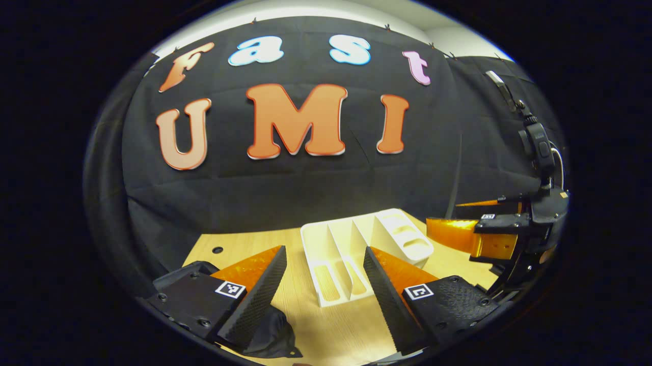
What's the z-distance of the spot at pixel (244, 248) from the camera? About 45 centimeters
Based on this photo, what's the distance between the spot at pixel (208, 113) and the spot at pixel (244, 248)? About 53 centimeters
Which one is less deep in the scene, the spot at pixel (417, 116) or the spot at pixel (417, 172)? The spot at pixel (417, 116)
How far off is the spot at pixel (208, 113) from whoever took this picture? About 39 centimeters
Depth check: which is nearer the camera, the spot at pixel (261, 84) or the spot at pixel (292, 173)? The spot at pixel (261, 84)
